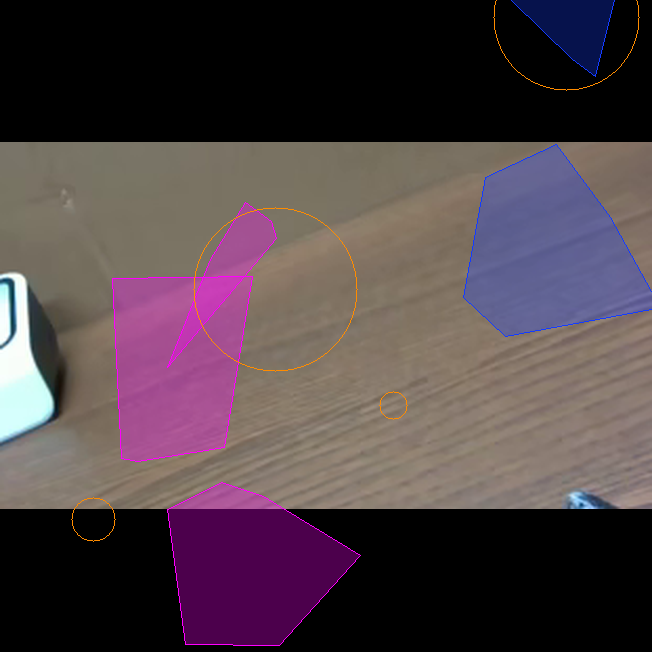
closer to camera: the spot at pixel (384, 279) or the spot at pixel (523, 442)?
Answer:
Pretty sure it's the spot at pixel (523, 442).
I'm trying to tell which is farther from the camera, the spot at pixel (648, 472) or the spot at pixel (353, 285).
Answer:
The spot at pixel (353, 285) is the more distant one.
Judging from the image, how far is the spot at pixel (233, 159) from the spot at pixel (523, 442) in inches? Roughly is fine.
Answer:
The distance is about 14 inches.
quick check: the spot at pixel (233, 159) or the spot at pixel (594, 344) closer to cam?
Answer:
Looks like the spot at pixel (594, 344).
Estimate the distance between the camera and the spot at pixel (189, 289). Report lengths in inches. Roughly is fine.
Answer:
25 inches from the camera.
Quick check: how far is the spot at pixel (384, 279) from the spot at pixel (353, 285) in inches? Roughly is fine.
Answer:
Looks like 1 inch.
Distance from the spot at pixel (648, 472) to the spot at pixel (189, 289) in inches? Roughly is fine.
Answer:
It's about 16 inches.
